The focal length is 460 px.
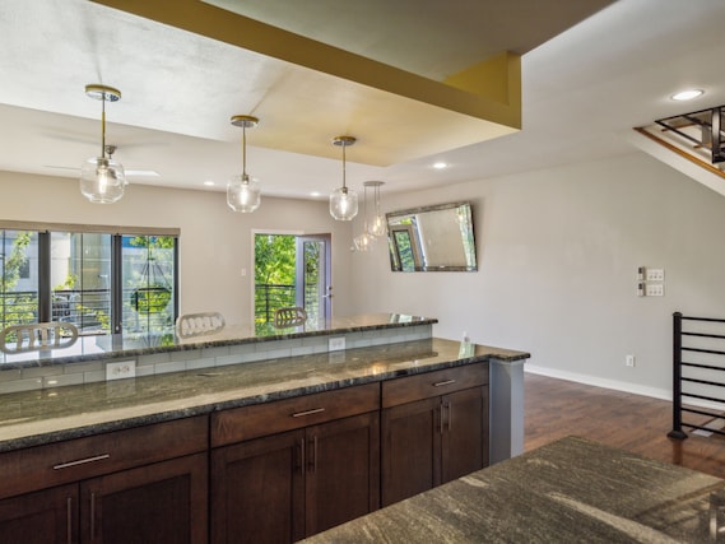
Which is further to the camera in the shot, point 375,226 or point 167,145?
point 375,226

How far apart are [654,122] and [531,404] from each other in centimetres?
274

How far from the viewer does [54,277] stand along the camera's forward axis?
5938 mm

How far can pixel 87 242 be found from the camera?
617cm

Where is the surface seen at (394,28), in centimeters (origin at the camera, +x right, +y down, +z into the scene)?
(15, -114, 215)

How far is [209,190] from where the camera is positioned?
22.9ft

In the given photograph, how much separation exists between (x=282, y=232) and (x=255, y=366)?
18.5 ft

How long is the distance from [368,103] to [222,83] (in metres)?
0.68

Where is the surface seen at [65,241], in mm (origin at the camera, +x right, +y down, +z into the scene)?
(-3876, -399, 6027)

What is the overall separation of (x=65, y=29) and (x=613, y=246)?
509 centimetres

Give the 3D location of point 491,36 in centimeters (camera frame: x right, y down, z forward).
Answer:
(62, -114, 222)

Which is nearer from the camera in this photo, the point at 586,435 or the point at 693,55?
the point at 693,55

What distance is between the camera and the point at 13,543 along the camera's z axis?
1.39 meters

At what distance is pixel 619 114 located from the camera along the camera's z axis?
353 cm

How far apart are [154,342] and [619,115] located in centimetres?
365

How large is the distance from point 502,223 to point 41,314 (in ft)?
19.9

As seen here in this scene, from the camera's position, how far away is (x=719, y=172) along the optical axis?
11.5 feet

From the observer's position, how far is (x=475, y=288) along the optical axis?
6562mm

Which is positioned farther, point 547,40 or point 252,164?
point 252,164

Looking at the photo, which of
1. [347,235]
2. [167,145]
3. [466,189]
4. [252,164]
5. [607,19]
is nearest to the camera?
[607,19]

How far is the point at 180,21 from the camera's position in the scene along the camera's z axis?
158 centimetres

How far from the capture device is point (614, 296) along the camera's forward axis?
16.4ft

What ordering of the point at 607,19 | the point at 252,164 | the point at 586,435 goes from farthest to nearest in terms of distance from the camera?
the point at 252,164 → the point at 586,435 → the point at 607,19
